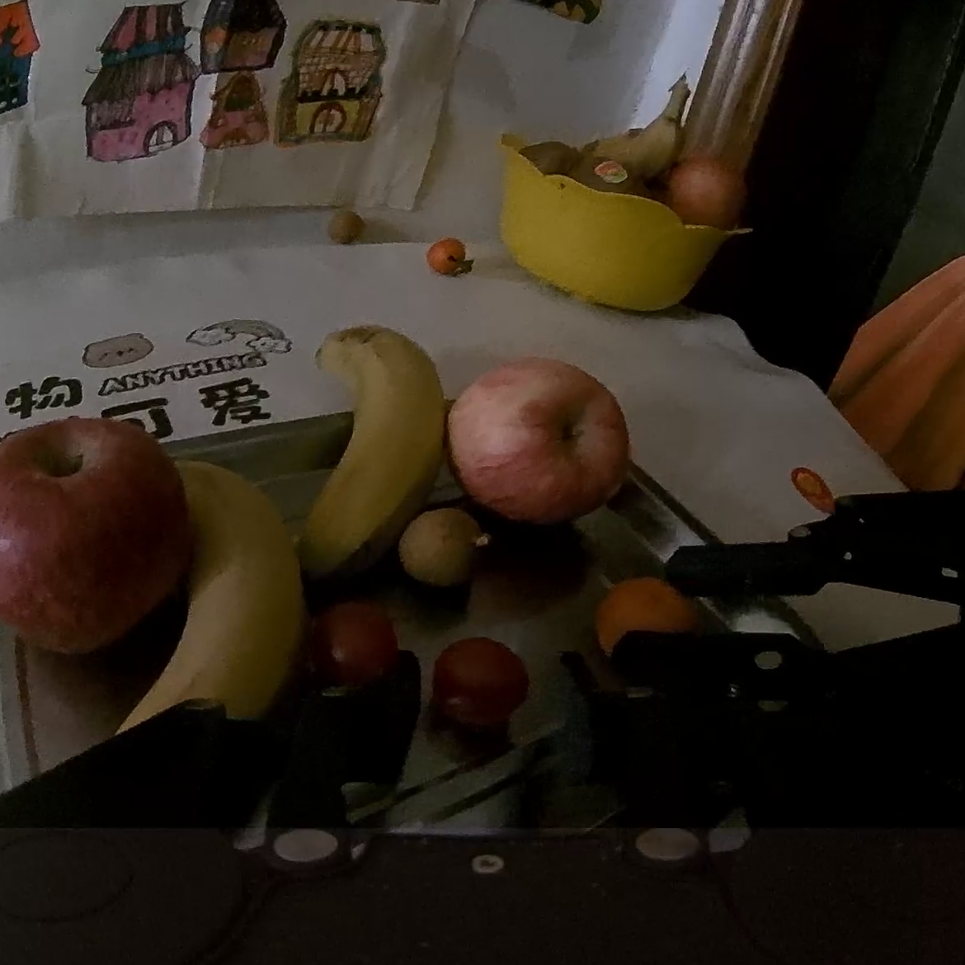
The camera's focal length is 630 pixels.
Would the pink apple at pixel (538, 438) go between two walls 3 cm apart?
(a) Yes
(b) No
(b)
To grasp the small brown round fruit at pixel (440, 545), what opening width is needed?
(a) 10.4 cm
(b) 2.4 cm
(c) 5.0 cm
(b)
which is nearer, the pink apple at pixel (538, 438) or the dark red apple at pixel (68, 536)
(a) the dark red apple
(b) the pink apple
(a)
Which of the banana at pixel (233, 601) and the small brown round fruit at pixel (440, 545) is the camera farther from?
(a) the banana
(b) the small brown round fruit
(b)
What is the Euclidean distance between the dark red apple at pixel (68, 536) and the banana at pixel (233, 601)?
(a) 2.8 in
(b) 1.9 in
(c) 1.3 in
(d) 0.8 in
(b)
